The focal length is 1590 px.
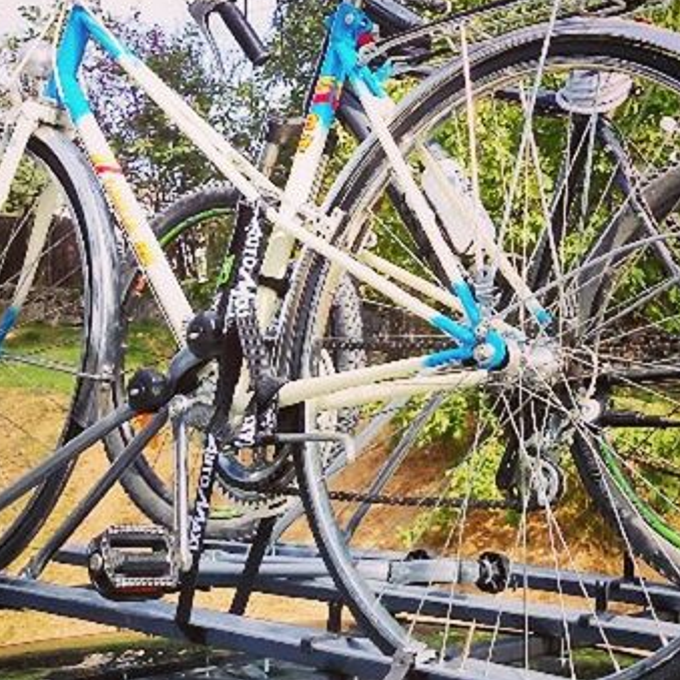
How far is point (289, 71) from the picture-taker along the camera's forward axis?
9.61ft

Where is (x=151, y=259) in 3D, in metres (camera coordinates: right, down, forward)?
(-0.28, -0.12, 2.31)

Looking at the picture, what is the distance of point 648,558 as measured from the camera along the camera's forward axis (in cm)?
211

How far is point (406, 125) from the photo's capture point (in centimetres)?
200

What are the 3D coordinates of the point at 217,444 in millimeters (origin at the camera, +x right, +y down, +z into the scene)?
(-162, 138, 2115)

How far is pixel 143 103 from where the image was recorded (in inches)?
96.4

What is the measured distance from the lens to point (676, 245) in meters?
2.10

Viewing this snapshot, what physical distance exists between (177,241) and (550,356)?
0.92m

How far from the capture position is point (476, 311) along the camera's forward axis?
190cm

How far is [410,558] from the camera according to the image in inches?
85.0

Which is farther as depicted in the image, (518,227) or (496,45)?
(518,227)

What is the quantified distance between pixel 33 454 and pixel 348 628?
0.66 metres

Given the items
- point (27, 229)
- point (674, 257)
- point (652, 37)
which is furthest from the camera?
point (27, 229)

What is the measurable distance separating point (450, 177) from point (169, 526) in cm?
74

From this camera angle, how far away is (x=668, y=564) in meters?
2.08

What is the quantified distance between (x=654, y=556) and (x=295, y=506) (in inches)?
19.5

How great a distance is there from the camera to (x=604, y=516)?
2268 millimetres

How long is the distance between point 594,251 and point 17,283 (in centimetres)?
100

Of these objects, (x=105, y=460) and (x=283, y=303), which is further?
(x=105, y=460)

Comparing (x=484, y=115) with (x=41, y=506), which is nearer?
(x=41, y=506)

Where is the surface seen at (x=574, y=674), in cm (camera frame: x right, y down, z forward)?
(25, 36, 173)

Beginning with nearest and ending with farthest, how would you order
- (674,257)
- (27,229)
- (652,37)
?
1. (652,37)
2. (674,257)
3. (27,229)

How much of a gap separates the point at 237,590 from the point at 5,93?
93 centimetres
